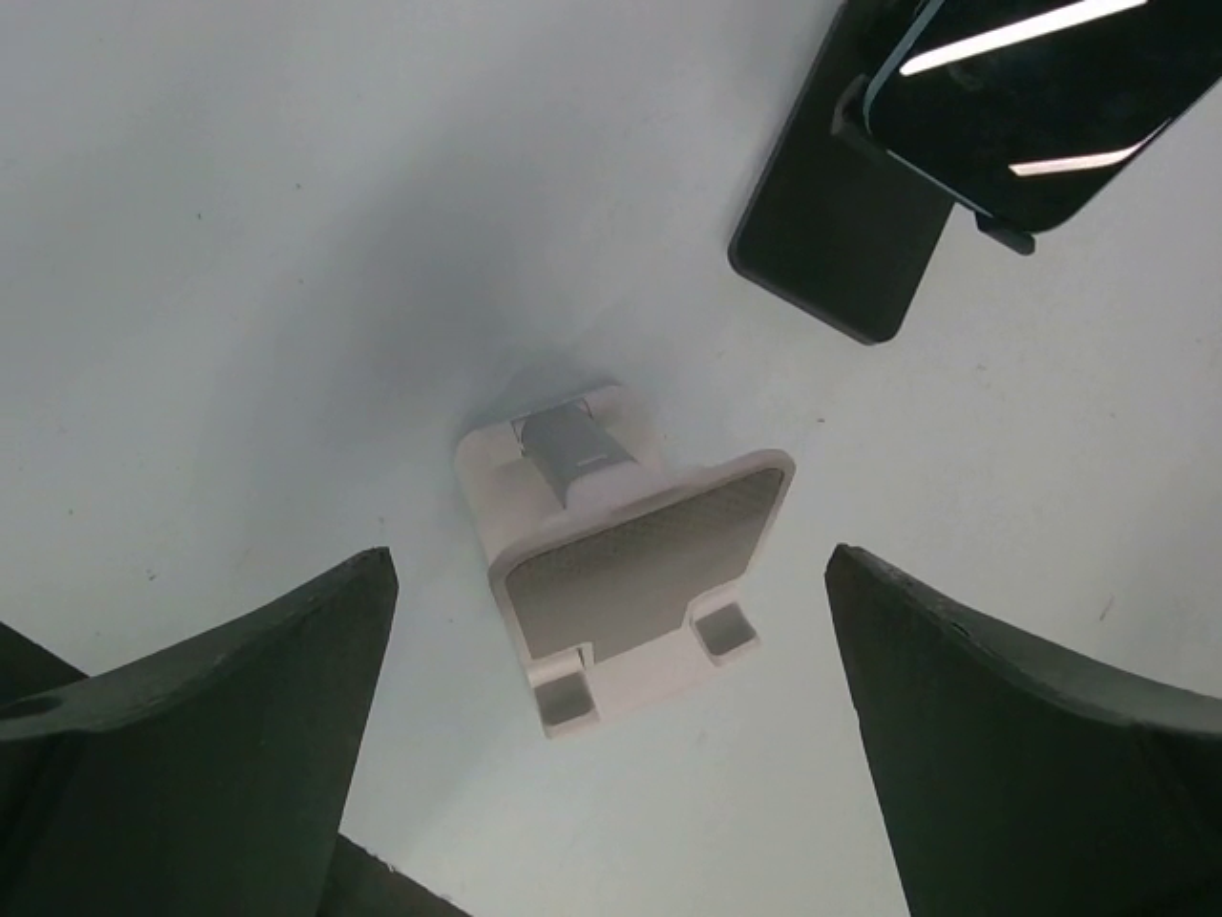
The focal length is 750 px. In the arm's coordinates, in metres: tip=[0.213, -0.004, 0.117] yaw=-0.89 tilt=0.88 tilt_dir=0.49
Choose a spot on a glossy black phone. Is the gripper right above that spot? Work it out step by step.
Glossy black phone: pixel (1016, 104)
Where the gripper would land: (608, 553)
Offset right in the picture ≈ 0.116 m
Offset up in the picture ≈ 0.111 m
Picture right, in the arm's axes = (cos(yaw), sin(yaw)) = (cos(-0.89), sin(-0.89)) = (0.629, -0.777)
Picture up, in the arm's axes = (-sin(yaw), cos(yaw)) = (0.777, 0.629)
Move = offset right · picture right + offset up · picture up = 0.116 · (0.629, -0.777) + 0.111 · (0.777, 0.629) = (0.159, -0.020) m
New position = tip + move = (0.213, -0.004) + (0.159, -0.020) = (0.372, -0.024) m
Length of the move = √(0.159² + (-0.020)²) = 0.160 m
Lined up (within 0.02 m)? 0.160 ≥ 0.02, so no
